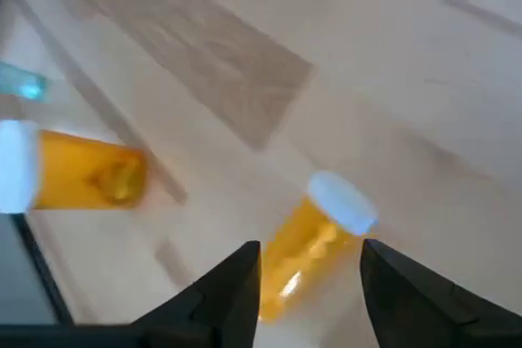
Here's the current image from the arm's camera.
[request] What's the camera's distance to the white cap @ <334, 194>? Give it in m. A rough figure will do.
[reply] 0.14
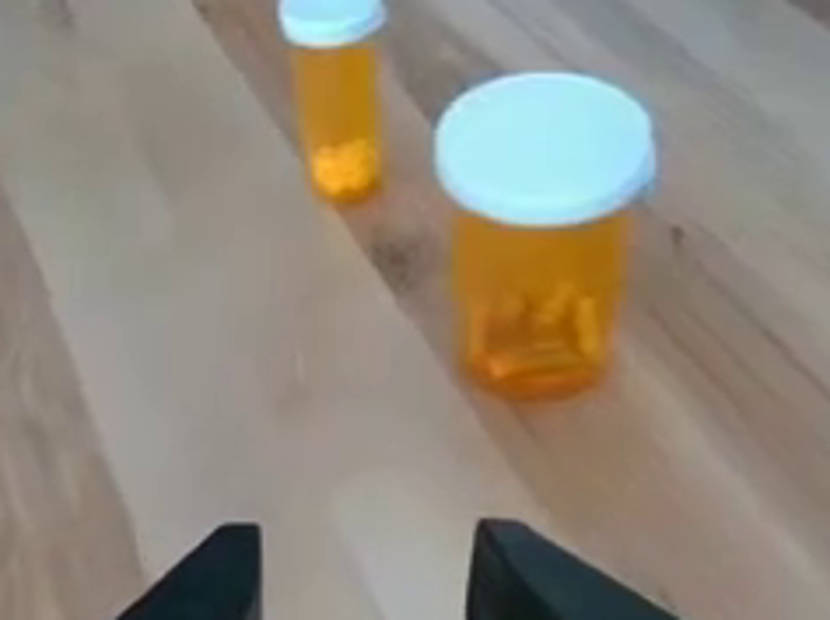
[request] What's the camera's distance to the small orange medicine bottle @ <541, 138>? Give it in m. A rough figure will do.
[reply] 0.24
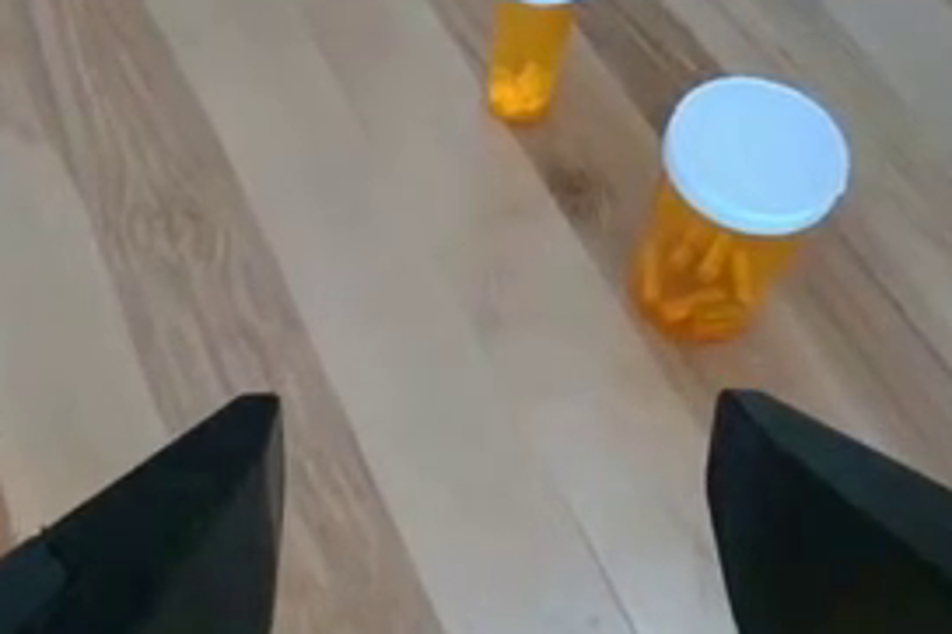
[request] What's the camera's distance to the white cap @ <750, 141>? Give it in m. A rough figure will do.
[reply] 0.28
